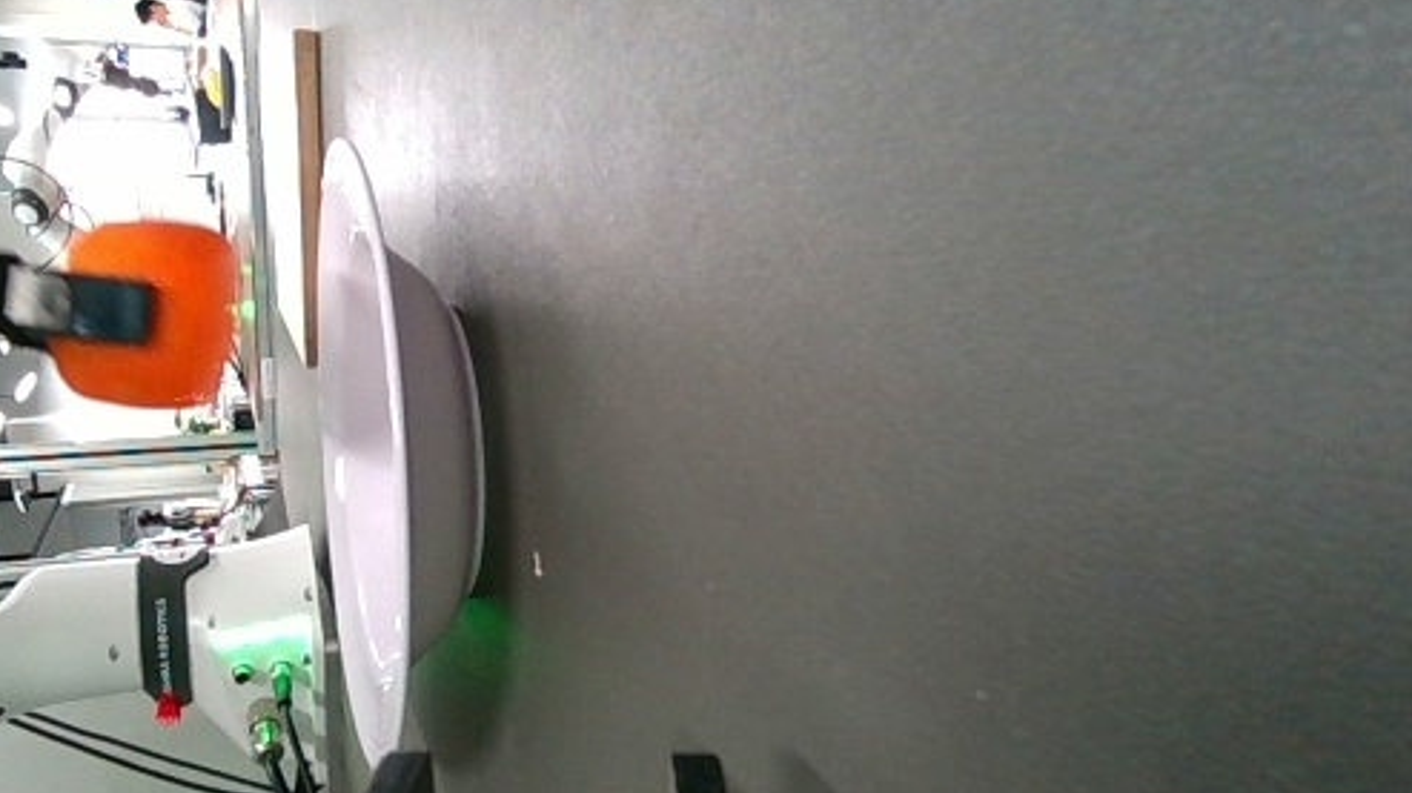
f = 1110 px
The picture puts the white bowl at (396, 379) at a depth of 290 mm.
